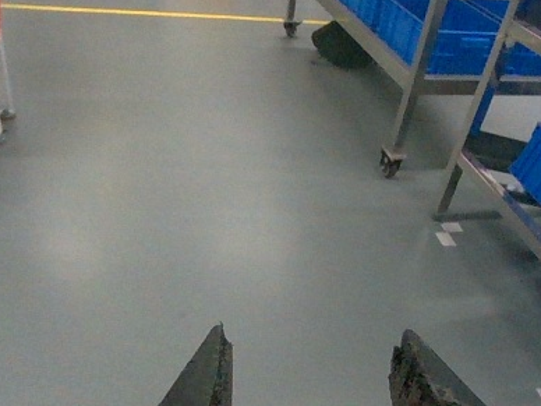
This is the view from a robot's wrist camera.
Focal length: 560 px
distance from camera to the spot at pixel 418,49?
[A] 0.86 metres [B] 1.84 metres
=> B
What's the camera's distance to the spot at pixel 406,105?
[A] 1.94 metres [B] 0.83 metres [C] 1.27 metres
=> A
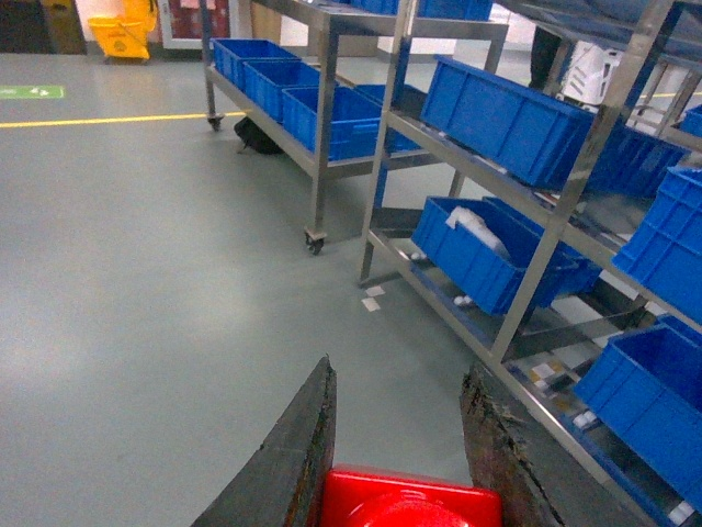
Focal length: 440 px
distance from camera to the red block at 411,500?
[A] 0.12 metres [B] 0.08 metres
=> B
What's the camera's distance to the spot at pixel 348,153?
[A] 1.69 metres [B] 0.94 metres
=> A
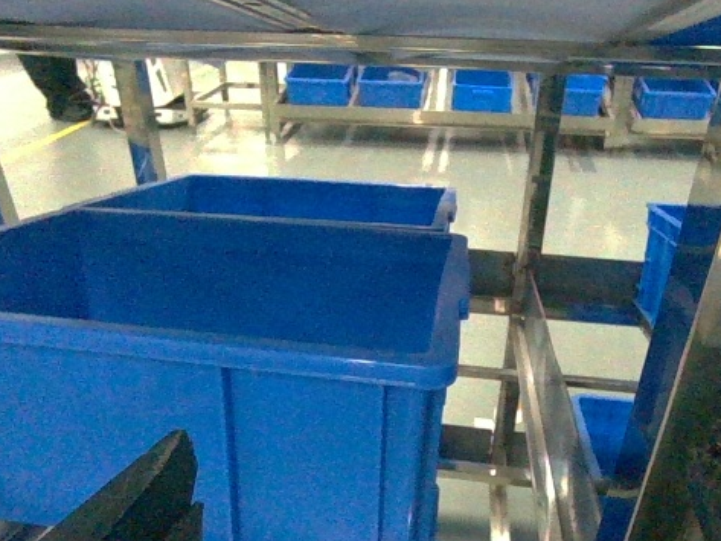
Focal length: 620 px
distance from camera to the spot at pixel 555,101?
[A] 0.92 metres [B] 0.56 metres
=> A
What's the camera's distance to the spot at pixel 502,451?
[A] 1.18 metres [B] 0.35 metres [C] 0.64 metres [D] 0.19 metres
=> A
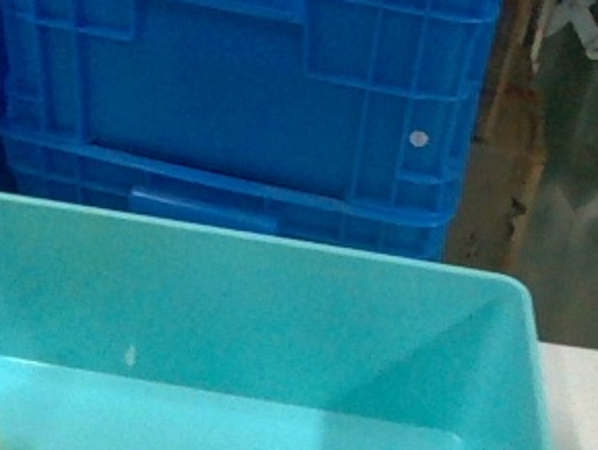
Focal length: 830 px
distance from camera to the spot at pixel 322,62?
[A] 0.78 metres [B] 0.50 metres
=> B
What's the camera's distance to the spot at pixel 485,384?
[A] 0.40 metres [B] 0.58 metres
=> A
